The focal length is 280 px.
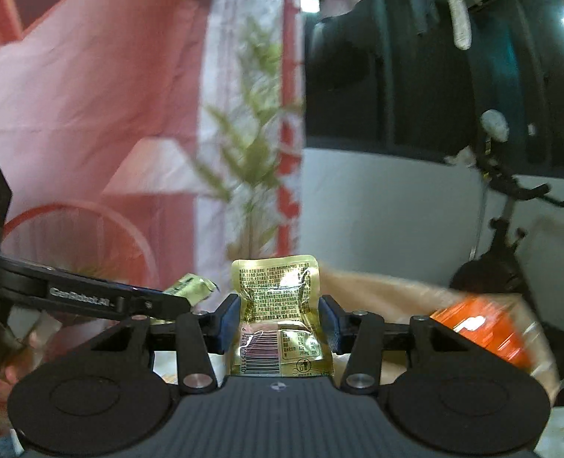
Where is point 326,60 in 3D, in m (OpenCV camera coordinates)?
(0.236, -0.896, 1.265)

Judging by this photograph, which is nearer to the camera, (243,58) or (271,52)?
(243,58)

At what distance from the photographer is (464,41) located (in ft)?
1.61

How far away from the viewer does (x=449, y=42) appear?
4.156 ft

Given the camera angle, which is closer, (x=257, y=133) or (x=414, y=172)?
(x=257, y=133)

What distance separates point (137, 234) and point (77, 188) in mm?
159

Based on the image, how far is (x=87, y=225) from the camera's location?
0.43 meters

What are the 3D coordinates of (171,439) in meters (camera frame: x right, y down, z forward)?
(-0.020, 0.038, 0.036)

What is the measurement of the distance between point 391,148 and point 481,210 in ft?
2.18

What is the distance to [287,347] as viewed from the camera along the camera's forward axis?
0.12 metres

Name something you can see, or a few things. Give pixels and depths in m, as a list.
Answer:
- gold packet (280, 318): 0.129 m
- orange packet (481, 333): 0.173 m

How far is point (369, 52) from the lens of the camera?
1260 mm

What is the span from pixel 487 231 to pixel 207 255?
1.46 m

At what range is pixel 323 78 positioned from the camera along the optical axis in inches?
50.24

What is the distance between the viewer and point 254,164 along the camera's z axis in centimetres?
71.9

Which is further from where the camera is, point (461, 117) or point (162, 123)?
point (461, 117)

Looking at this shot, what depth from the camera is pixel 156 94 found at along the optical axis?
1.594 feet
